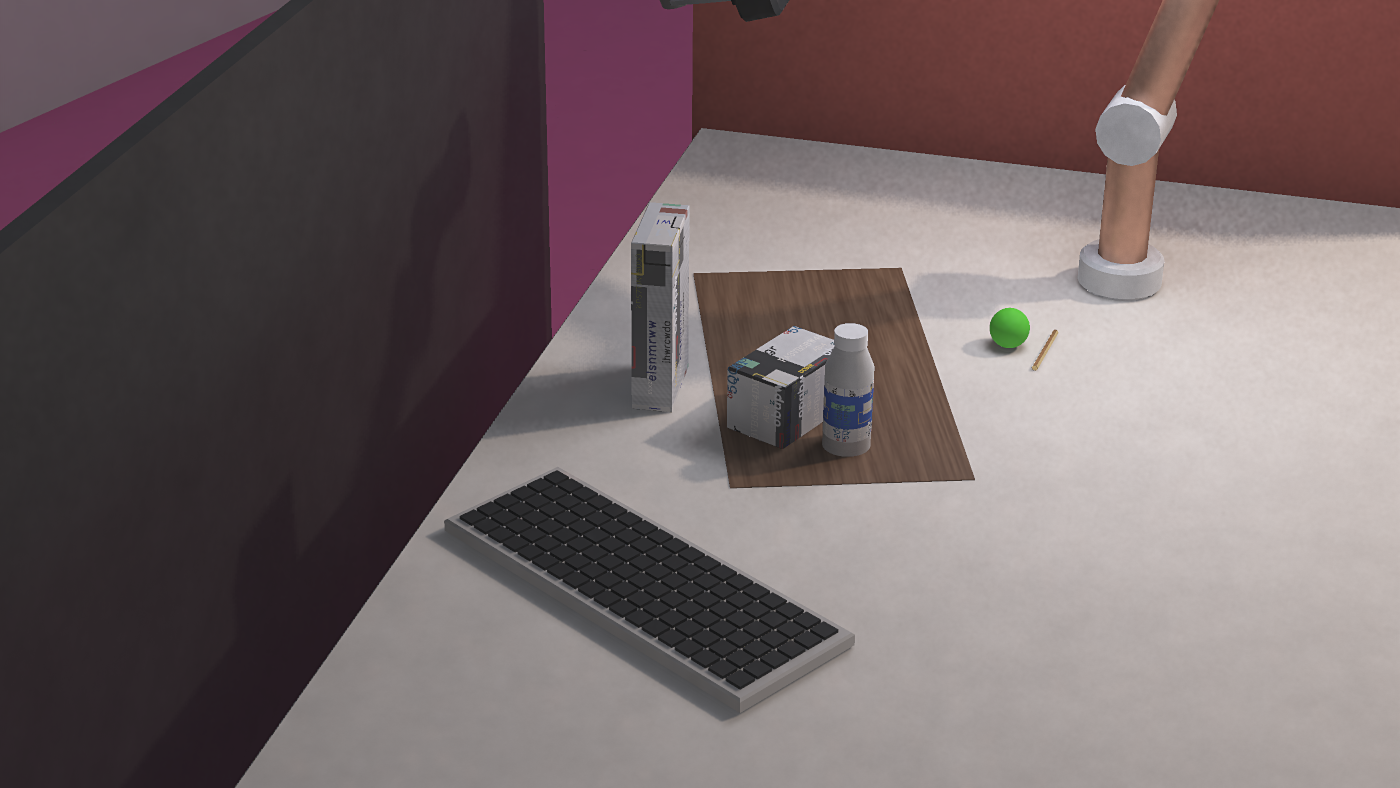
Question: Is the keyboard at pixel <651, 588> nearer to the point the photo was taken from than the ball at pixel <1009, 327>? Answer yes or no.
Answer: yes

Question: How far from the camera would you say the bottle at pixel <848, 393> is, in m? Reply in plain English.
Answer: It's about 2.10 m away.

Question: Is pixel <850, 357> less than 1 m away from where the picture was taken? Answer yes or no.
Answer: no

